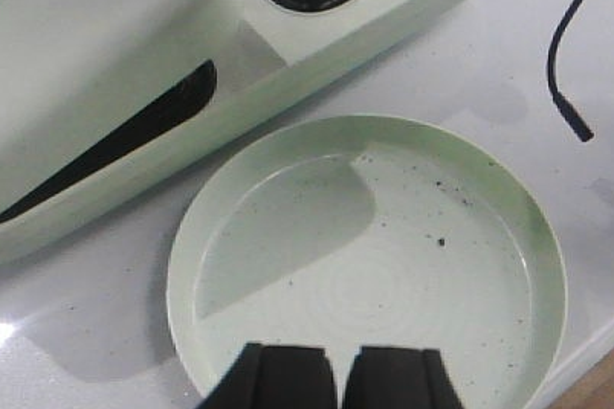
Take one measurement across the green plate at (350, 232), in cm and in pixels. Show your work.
Physical size ≈ 18.5 cm
Edges: (177, 235), (564, 299)
Size in pixels = sqrt((564 - 177)^2 + (299 - 235)^2) = 392 px
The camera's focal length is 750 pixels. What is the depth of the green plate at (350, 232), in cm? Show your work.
Distance from the camera = focal length * physical size / size in pixels = 750 * 18.5 / 392 = 35.4 cm
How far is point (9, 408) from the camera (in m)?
0.337
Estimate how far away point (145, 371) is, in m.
0.346
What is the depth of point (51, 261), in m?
0.373
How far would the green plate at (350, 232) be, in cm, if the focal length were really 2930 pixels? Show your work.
Distance from the camera = focal length * physical size / size in pixels = 2930 * 18.5 / 392 = 138.3 cm
